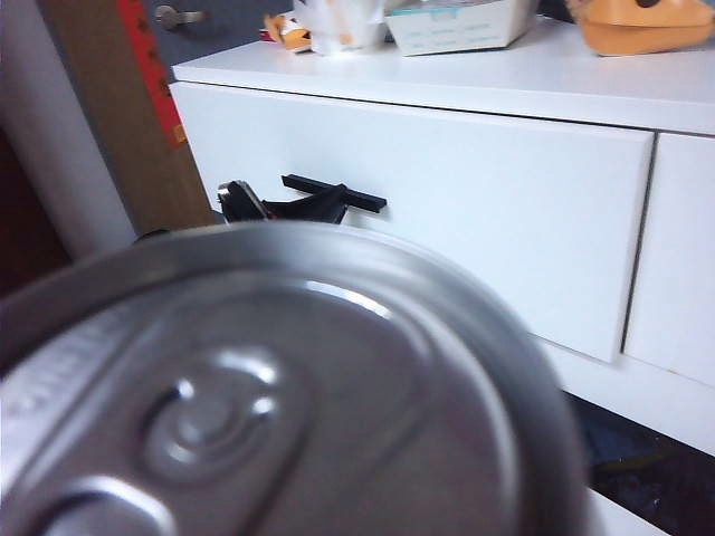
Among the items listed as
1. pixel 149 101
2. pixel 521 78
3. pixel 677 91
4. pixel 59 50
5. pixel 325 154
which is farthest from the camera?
pixel 149 101

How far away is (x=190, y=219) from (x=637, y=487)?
1.97 metres

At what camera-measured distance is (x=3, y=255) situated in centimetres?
190.0

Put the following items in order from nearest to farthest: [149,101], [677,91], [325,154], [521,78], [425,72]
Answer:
[677,91]
[521,78]
[425,72]
[325,154]
[149,101]

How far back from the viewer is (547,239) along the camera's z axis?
0.41 m

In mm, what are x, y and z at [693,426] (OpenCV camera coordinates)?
(264, 128, 409)

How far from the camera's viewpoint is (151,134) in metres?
1.91

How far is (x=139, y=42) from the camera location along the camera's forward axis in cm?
179.5

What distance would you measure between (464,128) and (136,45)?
1762 millimetres

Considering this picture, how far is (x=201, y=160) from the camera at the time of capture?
30.01 inches

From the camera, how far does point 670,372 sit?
0.40m

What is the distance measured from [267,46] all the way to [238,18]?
23.53 inches

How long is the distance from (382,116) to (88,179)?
6.247ft

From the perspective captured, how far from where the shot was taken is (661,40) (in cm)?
37.8

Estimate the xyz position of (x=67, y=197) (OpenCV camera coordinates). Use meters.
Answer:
(-1.211, -0.283, 2.087)

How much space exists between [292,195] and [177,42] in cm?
99.4

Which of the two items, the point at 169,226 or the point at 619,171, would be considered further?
the point at 169,226

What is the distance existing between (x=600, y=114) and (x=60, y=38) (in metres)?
1.78

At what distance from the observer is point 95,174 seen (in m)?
1.99

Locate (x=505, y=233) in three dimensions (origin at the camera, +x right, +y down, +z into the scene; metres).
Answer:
(0.122, -0.028, 0.440)

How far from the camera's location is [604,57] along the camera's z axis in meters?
0.40

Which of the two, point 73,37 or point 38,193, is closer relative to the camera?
point 73,37

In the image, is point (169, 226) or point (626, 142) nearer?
point (626, 142)
